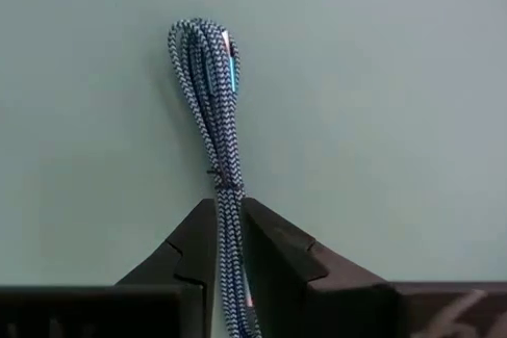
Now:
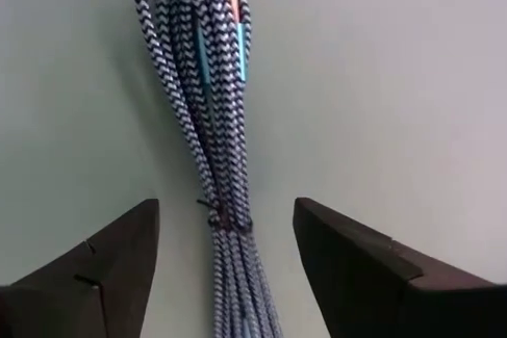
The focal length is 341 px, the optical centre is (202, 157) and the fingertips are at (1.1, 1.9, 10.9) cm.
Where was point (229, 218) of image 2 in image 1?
[227, 180]
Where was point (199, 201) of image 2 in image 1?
[208, 172]
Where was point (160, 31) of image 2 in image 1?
[183, 63]
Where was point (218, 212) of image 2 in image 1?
[220, 177]
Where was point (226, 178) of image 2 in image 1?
[224, 151]
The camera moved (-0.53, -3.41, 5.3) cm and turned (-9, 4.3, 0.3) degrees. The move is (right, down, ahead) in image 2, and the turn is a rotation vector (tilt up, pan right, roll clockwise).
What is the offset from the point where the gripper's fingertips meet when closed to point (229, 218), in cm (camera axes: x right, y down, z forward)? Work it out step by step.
Match in image 1: (227, 180)
Lens distortion: small
With the camera's turn undone = (227, 180) rotated by (9, -4.3, -0.3) degrees = (201, 126)
Parallax in y = 126 - 218 = -92 px
Pixels from centre = 126 - 157 = -31 px
Depth = (focal length * move down - pixels from centre * move ahead) / parallax = (341 * (-3.41) - (-31) * 5.3) / (-92) = (-1162.81 - (-164.3)) / (-92) = -998.51 / (-92) = 10.9 cm
Right of the camera = (x - centre x) * depth / focal length = (229 - 202) * 10.9 / 341 = 0.9 cm
Down from the camera = (y - centre y) * depth / focal length = (218 - 157) * 10.9 / 341 = 1.9 cm
From the fingertips = (right, down, depth) - fingertips = (0.9, 1.9, 10.9) - (1.1, 1.9, 10.9) = (-0.2, 0.0, 0.0) cm
Would closing now pinch that exact spot? yes
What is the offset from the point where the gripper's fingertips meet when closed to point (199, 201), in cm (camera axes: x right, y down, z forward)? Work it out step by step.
Match in image 1: (208, 172)
Lens distortion: small
With the camera's turn undone = (208, 172) rotated by (9, -4.3, -0.3) degrees = (182, 118)
Parallax in y = 118 - 201 = -83 px
Pixels from centre = 118 - 157 = -39 px
Depth = (focal length * move down - pixels from centre * move ahead) / parallax = (341 * (-3.41) - (-39) * 5.3) / (-83) = (-1162.81 - (-206.7)) / (-83) = -956.11 / (-83) = 11.5 cm
Right of the camera = (x - centre x) * depth / focal length = (199 - 202) * 11.5 / 341 = -0.1 cm
Down from the camera = (y - centre y) * depth / focal length = (201 - 157) * 11.5 / 341 = 1.5 cm
From the fingertips = (right, down, depth) - fingertips = (-0.1, 1.5, 11.5) - (1.1, 1.9, 10.9) = (-1.2, -0.4, 0.6) cm
Would closing now pinch that exact spot? maybe
